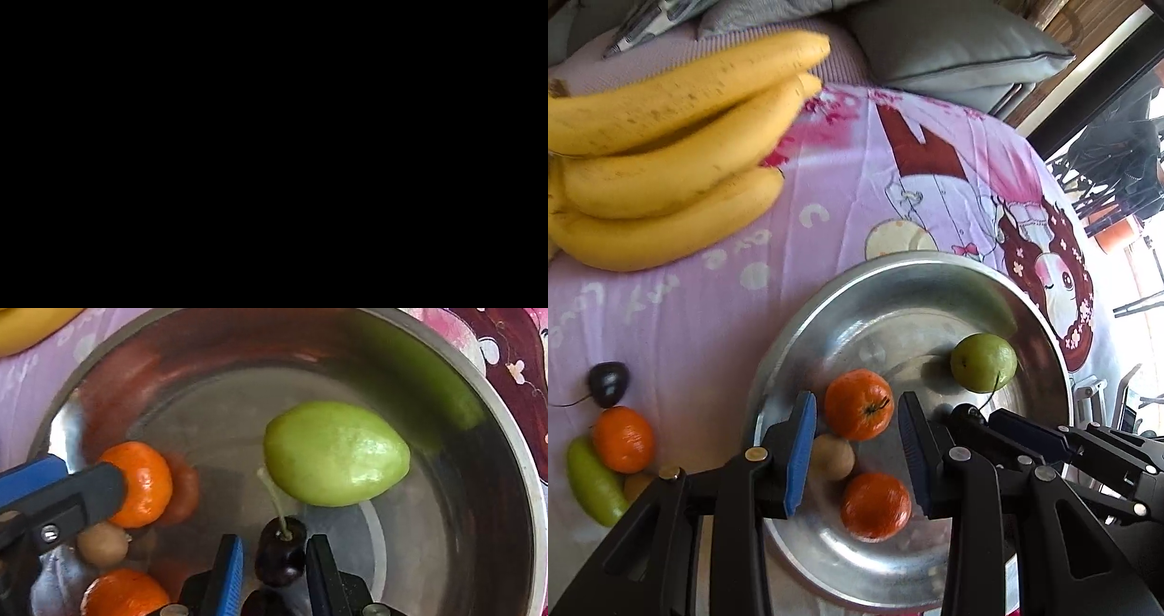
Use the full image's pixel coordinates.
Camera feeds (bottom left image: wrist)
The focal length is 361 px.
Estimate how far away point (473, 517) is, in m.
0.13
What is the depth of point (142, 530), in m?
0.17
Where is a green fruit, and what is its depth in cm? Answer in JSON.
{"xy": [336, 452], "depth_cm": 12.0}
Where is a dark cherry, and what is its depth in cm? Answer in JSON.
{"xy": [280, 558], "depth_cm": 12.0}
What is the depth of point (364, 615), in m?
0.07
